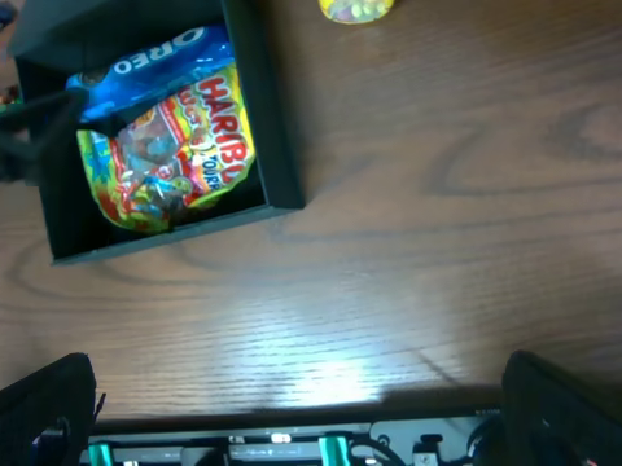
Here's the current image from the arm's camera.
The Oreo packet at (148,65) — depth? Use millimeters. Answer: The depth is 343 millimeters.
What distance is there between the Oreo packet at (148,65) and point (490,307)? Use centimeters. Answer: It comes to 33.6 centimeters.
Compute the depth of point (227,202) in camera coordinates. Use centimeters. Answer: It's 36.4 centimeters away.
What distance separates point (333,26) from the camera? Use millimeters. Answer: Its depth is about 348 millimeters.
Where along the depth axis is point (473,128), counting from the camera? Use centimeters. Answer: Close to 32.4 centimeters.
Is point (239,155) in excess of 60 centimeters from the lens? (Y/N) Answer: N
